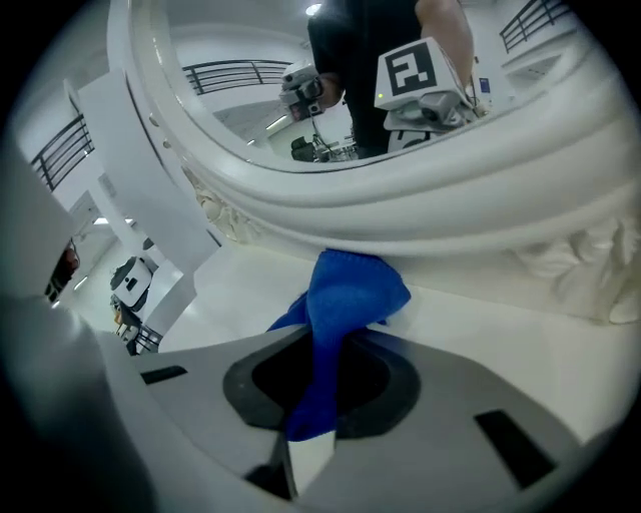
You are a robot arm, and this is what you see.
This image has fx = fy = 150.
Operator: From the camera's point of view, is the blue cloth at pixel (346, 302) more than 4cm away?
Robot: Yes.
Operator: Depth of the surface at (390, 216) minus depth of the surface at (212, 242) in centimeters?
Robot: Around -64.4cm.
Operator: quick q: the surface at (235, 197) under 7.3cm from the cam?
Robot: No.
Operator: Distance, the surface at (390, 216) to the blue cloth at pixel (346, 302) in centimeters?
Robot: Around 5.9cm.
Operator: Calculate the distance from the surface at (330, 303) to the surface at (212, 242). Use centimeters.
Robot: Around 87.9cm.
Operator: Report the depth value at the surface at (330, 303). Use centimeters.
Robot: Around 9.7cm.
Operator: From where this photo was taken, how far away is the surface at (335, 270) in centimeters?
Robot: Around 10.9cm.
